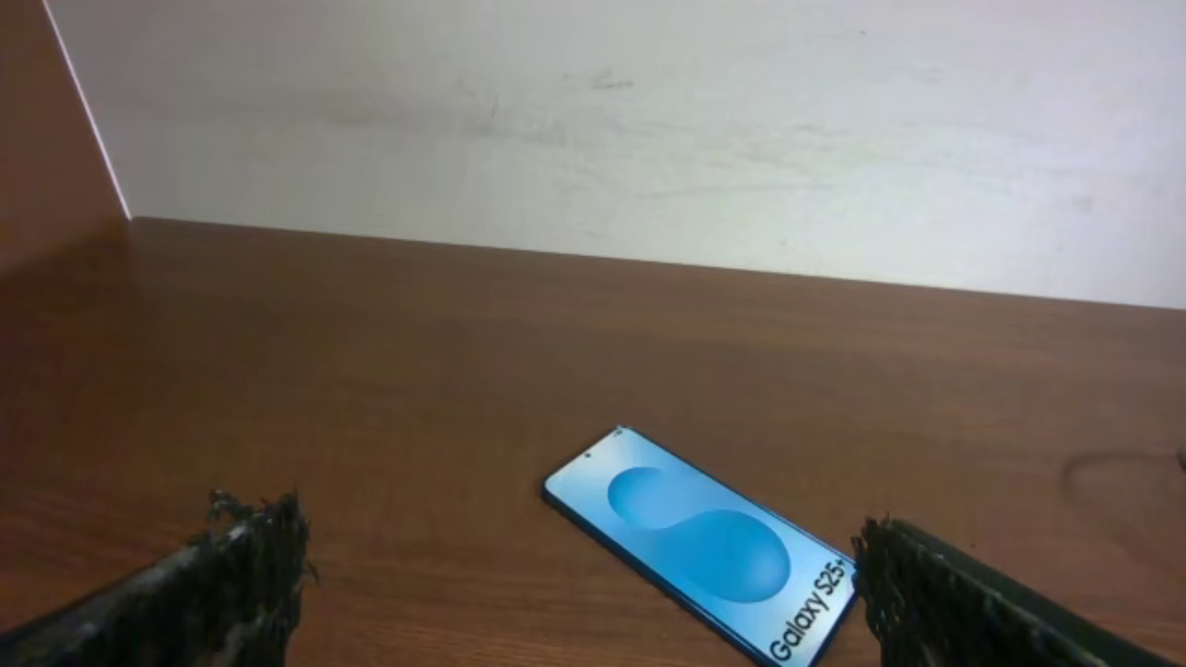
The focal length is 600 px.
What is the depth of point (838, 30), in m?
0.506
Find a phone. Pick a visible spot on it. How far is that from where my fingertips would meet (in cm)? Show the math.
Where the fingertips would meet: pixel (588, 547), depth ≈ 9.5 cm
Phone: pixel (731, 558), depth ≈ 29.8 cm
Ahead = object depth − fingertip depth = 29.8 − 9.5 = 20.3 cm
Right of the fingertips ≈ 6.9 cm
Down from the fingertips ≈ 7.7 cm
Straight-line distance = √(ahead² + right² + down²) = √(20.3² + 6.9² + 7.7²) = 22.8 cm
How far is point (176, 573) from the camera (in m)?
0.070
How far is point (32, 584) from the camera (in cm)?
27.3
